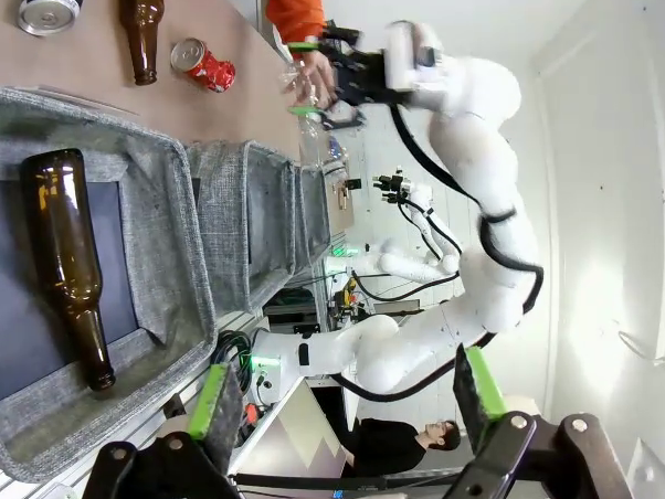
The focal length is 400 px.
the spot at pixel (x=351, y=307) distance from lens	270.3 cm
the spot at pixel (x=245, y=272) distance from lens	47.6 cm
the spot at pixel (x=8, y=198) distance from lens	23.0 cm
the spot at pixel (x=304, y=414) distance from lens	117.4 cm
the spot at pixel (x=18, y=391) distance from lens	21.9 cm
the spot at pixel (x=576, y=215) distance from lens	299.7 cm
